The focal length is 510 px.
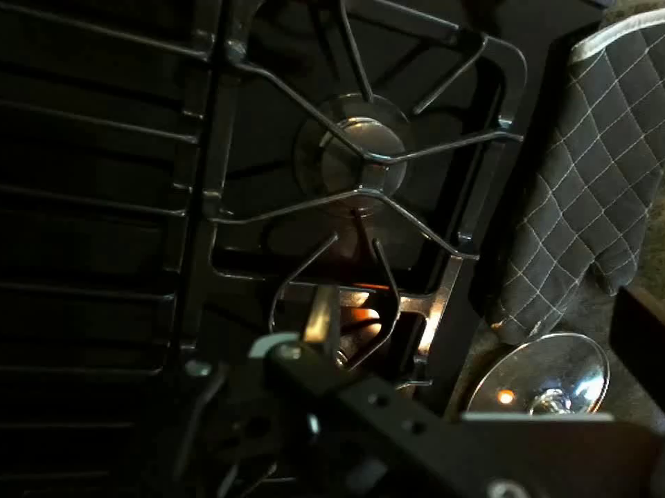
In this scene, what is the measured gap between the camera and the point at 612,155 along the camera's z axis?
44.6 centimetres

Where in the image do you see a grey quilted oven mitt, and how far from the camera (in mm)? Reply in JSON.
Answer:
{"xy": [595, 173], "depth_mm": 449}

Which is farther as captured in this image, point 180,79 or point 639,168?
point 639,168

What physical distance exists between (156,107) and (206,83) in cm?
3.9

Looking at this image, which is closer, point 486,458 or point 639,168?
point 486,458

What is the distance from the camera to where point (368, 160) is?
0.362m

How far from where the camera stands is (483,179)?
416 millimetres

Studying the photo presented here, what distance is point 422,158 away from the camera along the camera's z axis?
411mm

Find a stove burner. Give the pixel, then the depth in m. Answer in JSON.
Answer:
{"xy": [363, 155], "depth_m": 0.361}

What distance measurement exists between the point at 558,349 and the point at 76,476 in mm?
481

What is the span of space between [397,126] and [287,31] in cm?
10.4

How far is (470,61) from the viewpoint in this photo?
0.380m

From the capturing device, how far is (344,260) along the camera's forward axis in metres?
0.437

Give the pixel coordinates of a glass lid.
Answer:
(546, 367)

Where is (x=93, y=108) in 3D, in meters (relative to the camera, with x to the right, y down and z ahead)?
(-0.150, -0.088, 0.335)

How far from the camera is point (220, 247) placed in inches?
15.87

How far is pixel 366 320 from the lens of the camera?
0.457 m

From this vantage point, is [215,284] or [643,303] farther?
[215,284]

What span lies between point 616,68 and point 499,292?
21.8 cm

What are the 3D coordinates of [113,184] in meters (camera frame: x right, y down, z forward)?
(-0.149, -0.044, 0.363)
